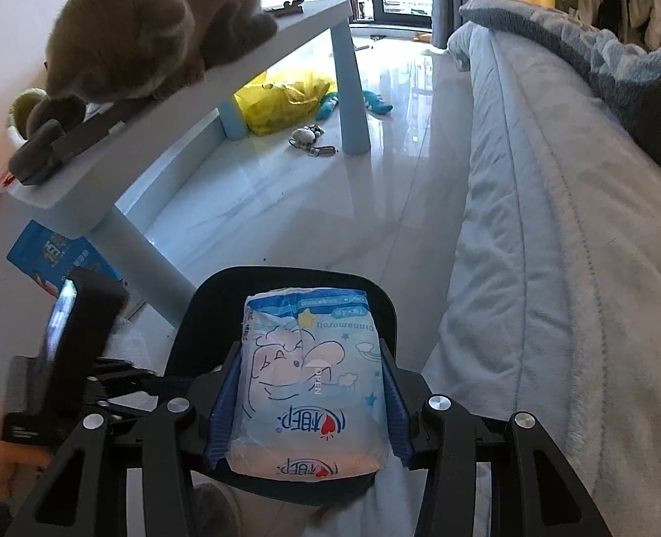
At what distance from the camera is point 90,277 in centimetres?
12.0

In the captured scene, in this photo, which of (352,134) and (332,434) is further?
(352,134)

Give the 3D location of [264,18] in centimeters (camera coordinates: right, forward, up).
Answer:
(-7.3, 26.5, 30.3)

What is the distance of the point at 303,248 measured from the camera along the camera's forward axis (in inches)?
26.63

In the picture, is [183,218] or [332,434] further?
[183,218]

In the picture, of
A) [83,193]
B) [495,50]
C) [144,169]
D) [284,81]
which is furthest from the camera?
[284,81]

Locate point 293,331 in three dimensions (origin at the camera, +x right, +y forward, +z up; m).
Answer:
(-0.013, 0.109, -0.023)

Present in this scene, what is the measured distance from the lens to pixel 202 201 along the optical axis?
2.688ft

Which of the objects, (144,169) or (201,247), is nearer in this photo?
(144,169)

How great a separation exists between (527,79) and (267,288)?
39.9cm

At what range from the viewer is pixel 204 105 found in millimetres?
267

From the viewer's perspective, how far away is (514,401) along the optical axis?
0.395ft

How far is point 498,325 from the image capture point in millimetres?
168

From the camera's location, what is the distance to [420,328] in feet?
1.774

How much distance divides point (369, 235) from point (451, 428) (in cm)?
62.0

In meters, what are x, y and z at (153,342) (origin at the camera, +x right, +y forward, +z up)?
(-0.399, 0.586, -0.171)

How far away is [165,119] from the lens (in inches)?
9.06

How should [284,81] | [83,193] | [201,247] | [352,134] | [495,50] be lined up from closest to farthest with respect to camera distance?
[83,193]
[495,50]
[201,247]
[352,134]
[284,81]

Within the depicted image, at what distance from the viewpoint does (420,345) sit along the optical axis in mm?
524

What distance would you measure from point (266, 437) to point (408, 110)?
3.641ft

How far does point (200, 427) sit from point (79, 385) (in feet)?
0.341

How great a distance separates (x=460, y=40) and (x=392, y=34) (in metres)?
1.007

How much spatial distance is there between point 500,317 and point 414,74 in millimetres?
1367
